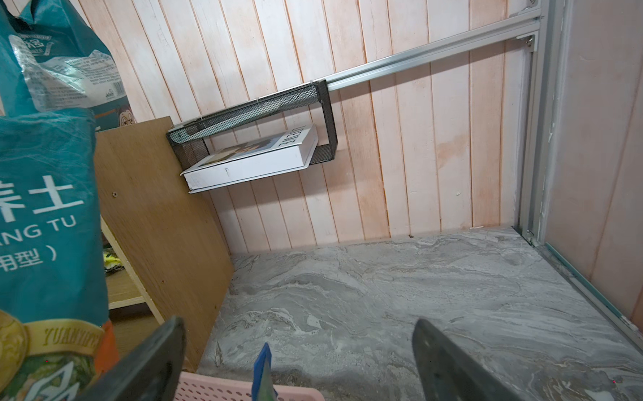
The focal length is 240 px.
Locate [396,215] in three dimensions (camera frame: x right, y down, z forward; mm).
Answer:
(180, 33, 623)

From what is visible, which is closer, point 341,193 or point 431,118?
point 431,118

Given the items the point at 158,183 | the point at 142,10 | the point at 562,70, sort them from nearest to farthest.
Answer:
the point at 158,183, the point at 562,70, the point at 142,10

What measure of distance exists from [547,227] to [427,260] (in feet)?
0.787

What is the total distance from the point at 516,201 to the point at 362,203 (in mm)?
321

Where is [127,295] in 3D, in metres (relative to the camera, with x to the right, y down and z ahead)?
(-0.315, 0.144, 0.366)

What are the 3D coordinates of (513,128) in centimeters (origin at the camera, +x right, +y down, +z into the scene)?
(37.5, -13.5, 51.7)

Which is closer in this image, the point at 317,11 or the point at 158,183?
the point at 158,183

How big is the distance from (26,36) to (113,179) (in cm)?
18.7

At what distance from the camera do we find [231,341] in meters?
0.457

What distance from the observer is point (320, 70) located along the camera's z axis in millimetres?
517

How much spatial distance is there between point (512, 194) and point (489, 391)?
0.621m

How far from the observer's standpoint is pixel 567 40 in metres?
0.422

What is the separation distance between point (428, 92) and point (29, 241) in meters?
0.600

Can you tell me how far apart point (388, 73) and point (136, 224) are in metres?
0.505

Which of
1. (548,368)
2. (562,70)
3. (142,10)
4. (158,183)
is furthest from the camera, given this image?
(142,10)

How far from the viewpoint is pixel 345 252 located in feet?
2.026

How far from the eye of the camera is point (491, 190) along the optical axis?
0.570 metres

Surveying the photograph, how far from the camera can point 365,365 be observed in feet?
1.246

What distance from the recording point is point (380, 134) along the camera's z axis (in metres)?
0.554

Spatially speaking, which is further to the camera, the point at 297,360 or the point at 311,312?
the point at 311,312

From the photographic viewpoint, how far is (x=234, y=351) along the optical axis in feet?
1.439

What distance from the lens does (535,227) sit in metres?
0.550
